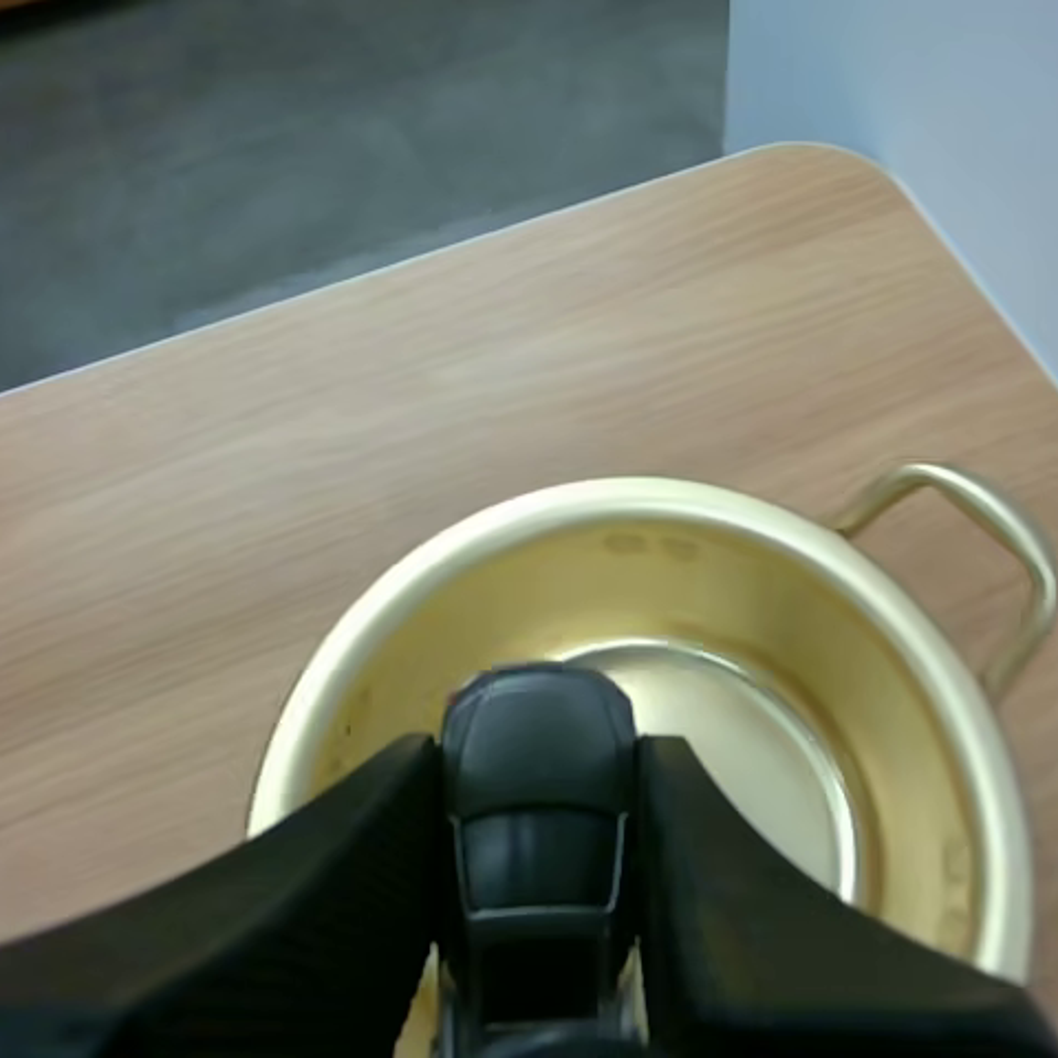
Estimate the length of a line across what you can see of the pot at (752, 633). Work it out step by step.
Physical span ≈ 14.7 cm
Edge pixels: (356, 602), (996, 726)
Span in pixels = √((996 - 356)² + (726 - 602)²) = 652 px
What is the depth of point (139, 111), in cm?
149.6
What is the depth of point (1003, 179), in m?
0.29
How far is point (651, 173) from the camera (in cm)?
139.7
